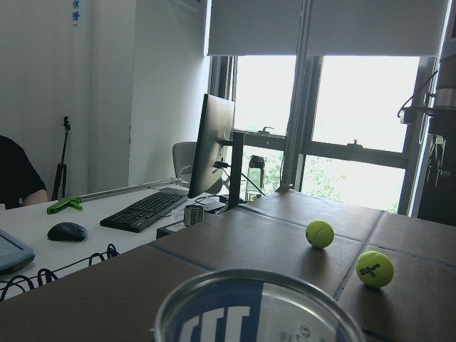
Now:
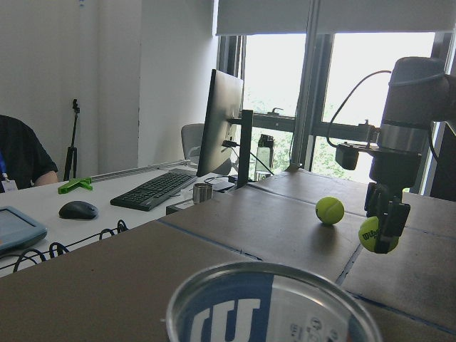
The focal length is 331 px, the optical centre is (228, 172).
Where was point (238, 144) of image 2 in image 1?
[229, 165]
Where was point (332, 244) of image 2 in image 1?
[322, 268]
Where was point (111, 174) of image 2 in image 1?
[101, 194]
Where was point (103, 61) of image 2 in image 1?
[95, 79]
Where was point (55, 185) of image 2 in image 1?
[44, 205]
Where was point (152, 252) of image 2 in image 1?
[143, 279]
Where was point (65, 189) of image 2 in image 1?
[55, 210]
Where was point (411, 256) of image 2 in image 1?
[399, 280]
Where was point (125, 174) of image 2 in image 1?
[116, 194]
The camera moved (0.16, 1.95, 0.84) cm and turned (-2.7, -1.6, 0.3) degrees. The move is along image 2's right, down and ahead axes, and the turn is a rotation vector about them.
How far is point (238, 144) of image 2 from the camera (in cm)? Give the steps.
Same point in image 1: (229, 165)
Lens distortion: small
Without the rotation = (229, 165) rotated by (2.7, 1.6, -0.3) degrees = (238, 149)
Shift in y = 149 - 144 = 5 px, too small to triangulate
Estimated depth ≈ 126.2 cm
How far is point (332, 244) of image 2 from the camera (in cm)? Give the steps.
Same point in image 1: (322, 268)
Lens distortion: small
Without the rotation = (322, 268) rotated by (2.7, 1.6, -0.3) degrees = (331, 252)
Shift in y = 252 - 244 = 8 px, too small to triangulate
Estimated depth ≈ 69.4 cm
